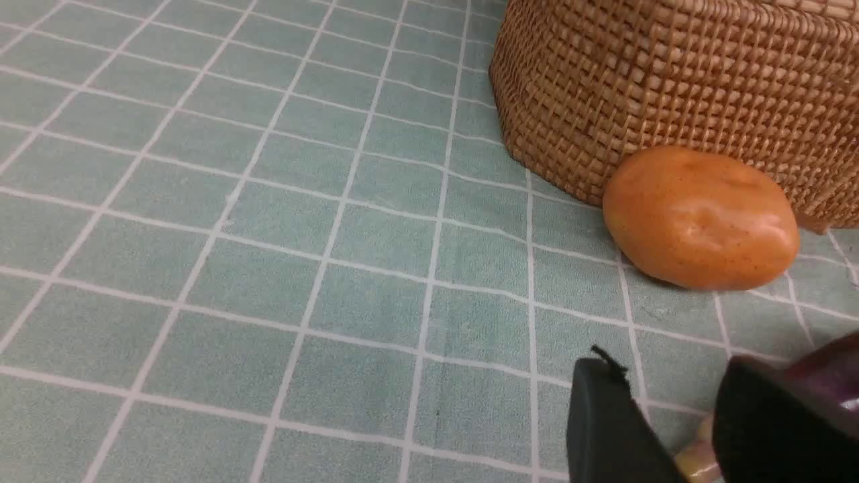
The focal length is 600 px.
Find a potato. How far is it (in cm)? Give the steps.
Location: (698, 217)
Edges: (687, 287), (715, 154)
Apparent size = √((715 − 687)² + (287 − 154)²) = 136 px
Actual size ≈ 6.7 cm
Depth = focal length × actual size ÷ apparent size = 600 × 6.7 ÷ 136 = 29.6 cm
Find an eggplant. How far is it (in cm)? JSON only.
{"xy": [831, 375], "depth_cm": 23.9}
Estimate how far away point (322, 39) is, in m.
0.408
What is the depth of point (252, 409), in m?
0.217
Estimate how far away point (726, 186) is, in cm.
27.9
